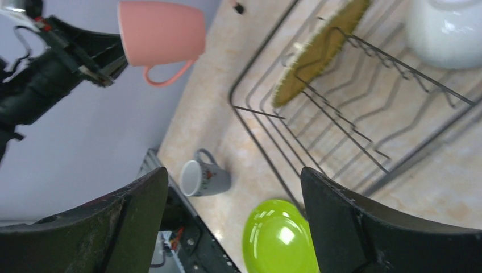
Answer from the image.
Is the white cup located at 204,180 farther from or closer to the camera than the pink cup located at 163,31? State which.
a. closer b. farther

b. farther

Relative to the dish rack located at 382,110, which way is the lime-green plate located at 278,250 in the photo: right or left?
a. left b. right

a. left

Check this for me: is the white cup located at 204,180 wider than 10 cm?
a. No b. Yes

a. No

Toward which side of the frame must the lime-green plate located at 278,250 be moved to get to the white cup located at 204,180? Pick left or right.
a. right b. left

b. left

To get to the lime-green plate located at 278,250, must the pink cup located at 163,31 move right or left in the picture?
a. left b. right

b. right

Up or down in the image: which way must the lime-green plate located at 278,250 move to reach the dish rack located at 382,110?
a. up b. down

a. up

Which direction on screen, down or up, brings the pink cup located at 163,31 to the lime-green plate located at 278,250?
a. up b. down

b. down

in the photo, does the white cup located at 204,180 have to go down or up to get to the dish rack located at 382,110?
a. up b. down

a. up

